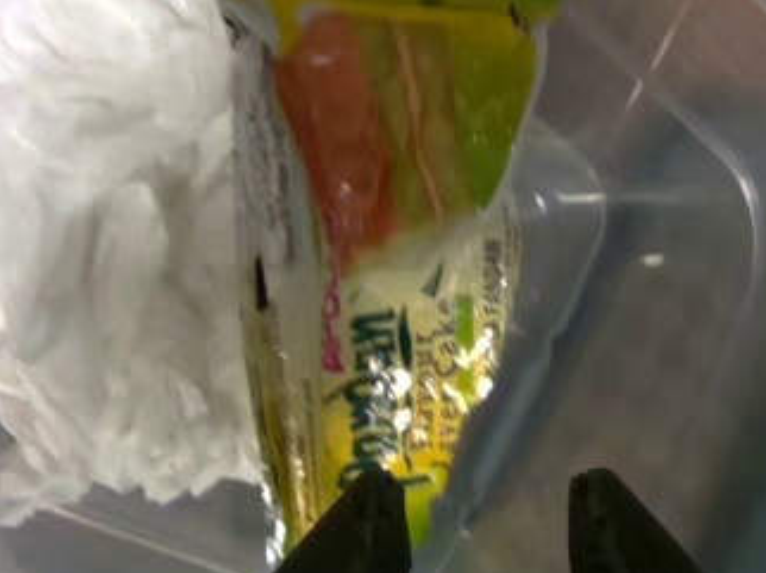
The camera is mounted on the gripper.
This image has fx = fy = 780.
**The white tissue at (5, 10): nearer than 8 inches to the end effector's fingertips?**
Yes

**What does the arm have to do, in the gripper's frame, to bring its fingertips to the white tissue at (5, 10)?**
Left by 3.0 inches, up by 2.0 inches and forward by 2.3 inches

